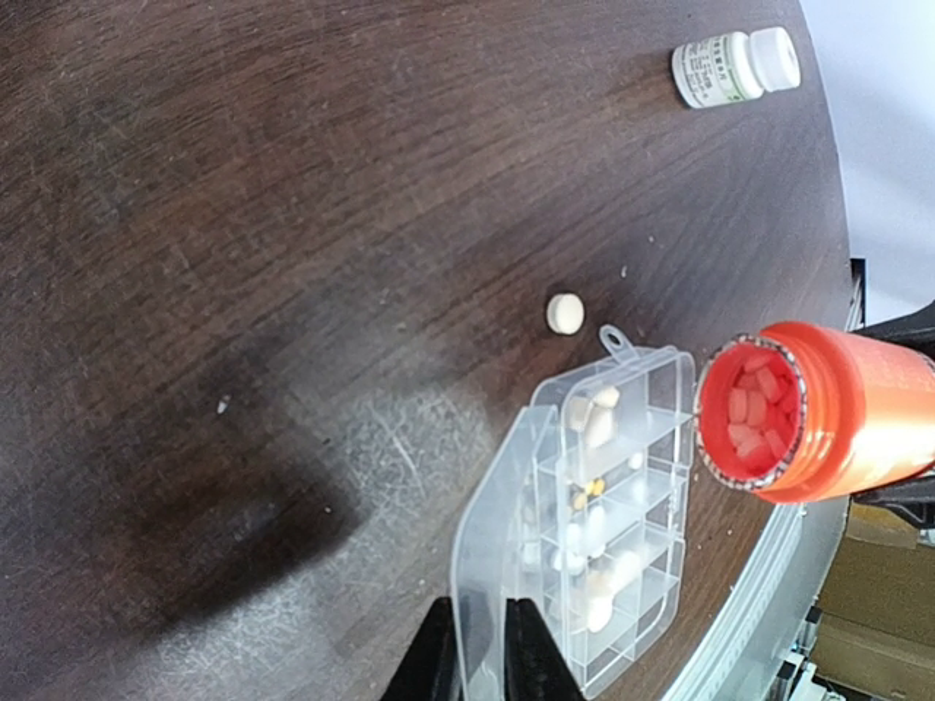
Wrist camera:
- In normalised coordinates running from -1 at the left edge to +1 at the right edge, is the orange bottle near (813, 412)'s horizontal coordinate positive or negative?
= positive
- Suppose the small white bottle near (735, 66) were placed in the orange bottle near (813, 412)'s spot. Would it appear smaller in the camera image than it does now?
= no
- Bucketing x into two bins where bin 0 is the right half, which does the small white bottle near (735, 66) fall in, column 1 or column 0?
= column 0
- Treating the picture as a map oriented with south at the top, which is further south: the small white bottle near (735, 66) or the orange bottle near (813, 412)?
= the small white bottle
